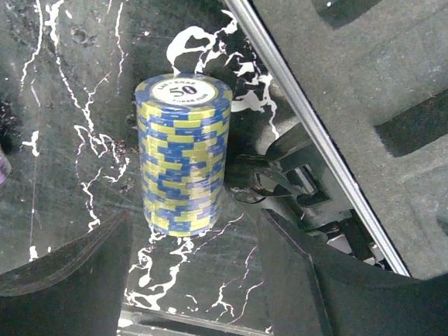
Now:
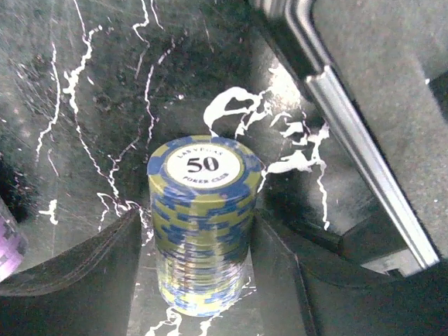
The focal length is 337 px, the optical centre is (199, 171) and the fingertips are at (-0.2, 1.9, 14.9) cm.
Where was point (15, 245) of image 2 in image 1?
out of view
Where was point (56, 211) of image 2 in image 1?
[37, 142]
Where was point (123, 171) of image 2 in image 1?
[97, 104]
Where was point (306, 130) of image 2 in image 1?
[256, 70]
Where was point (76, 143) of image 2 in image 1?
[56, 75]
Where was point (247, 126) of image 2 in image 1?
[205, 64]
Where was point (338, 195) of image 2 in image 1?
[288, 136]
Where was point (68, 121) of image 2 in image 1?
[49, 53]
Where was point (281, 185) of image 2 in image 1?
[237, 124]
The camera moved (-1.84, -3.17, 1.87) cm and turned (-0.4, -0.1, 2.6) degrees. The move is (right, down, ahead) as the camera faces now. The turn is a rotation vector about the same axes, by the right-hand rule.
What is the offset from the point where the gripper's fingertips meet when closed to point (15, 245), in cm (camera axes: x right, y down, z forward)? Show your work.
Same point in image 1: out of view, so can't triangulate
Depth by eye ≈ 14.5 cm
Right of the camera = (x - centre x) * depth / focal length = (15 - 199) * 14.5 / 337 = -7.9 cm
Down from the camera = (y - centre y) * depth / focal length = (245 - 171) * 14.5 / 337 = 3.2 cm
Offset = (right, down, depth) - fingertips = (-7.9, 3.2, 14.5) - (-0.2, 1.9, 14.9) = (-7.7, 1.3, -0.4) cm
Between the fingers? no
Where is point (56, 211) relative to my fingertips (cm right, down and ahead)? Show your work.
Same point in image 1: (37, 142)
Lens distortion: small
With the camera's turn undone = (37, 142) rotated by (0.4, 0.1, -2.6) degrees = (36, 147)
Parallax in y = 147 - 211 = -64 px
Pixels from centre = 147 - 171 = -24 px
Depth = (focal length * move down - pixels from centre * move ahead) / parallax = (337 * (-3.17) - (-24) * 1.87) / (-64) = (-1068.29 - (-44.88)) / (-64) = -1023.41 / (-64) = 16.0 cm
Right of the camera = (x - centre x) * depth / focal length = (56 - 199) * 16.0 / 337 = -6.8 cm
Down from the camera = (y - centre y) * depth / focal length = (211 - 171) * 16.0 / 337 = 1.9 cm
Offset = (right, down, depth) - fingertips = (-6.8, 1.9, 16.0) - (-0.2, 1.9, 14.9) = (-6.6, 0.0, 1.1) cm
Between the fingers? no
